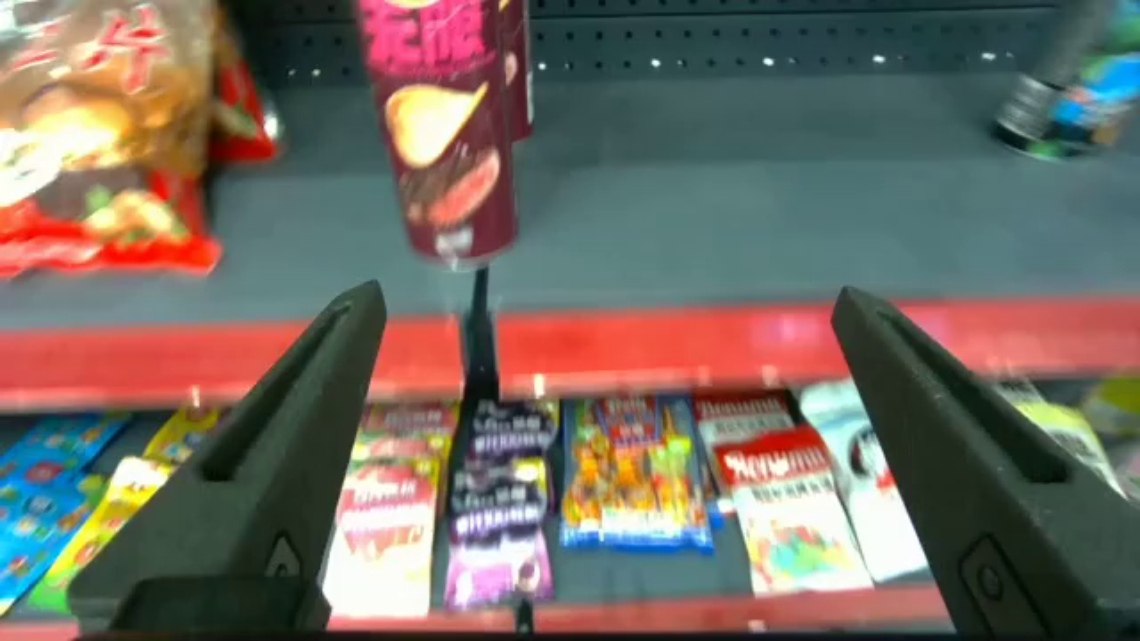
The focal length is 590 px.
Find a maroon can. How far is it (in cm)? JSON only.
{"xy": [433, 47], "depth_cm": 24.6}
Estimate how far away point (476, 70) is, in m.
0.259
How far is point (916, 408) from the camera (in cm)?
9.8
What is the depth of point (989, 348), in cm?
30.7
